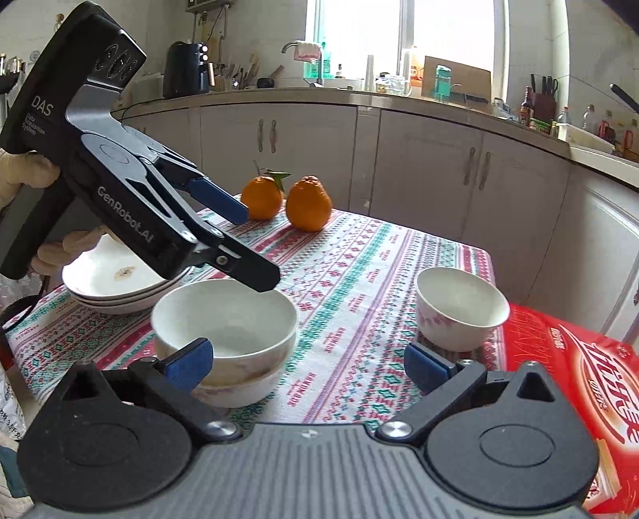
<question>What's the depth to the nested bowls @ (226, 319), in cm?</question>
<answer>Roughly 25.9 cm.</answer>
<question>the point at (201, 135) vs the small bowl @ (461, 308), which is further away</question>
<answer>It's the point at (201, 135).</answer>
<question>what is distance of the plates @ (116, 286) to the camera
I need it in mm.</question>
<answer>It's 331 mm away.</answer>
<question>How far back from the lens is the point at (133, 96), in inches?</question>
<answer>The depth is 51.6 in.</answer>
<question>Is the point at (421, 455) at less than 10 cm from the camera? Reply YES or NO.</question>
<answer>YES</answer>
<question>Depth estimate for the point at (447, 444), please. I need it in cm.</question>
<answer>Depth: 4.7 cm.</answer>
